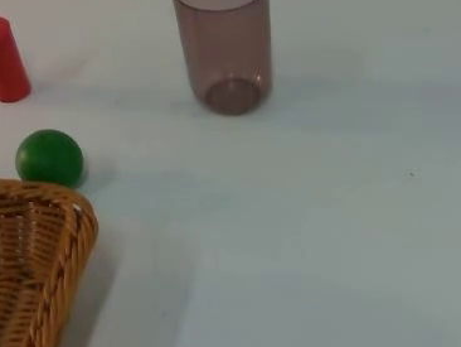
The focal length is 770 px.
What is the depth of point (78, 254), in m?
0.434
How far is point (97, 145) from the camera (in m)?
0.583
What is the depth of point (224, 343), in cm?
46.0
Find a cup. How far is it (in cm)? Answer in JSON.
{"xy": [218, 20], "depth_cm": 52.5}
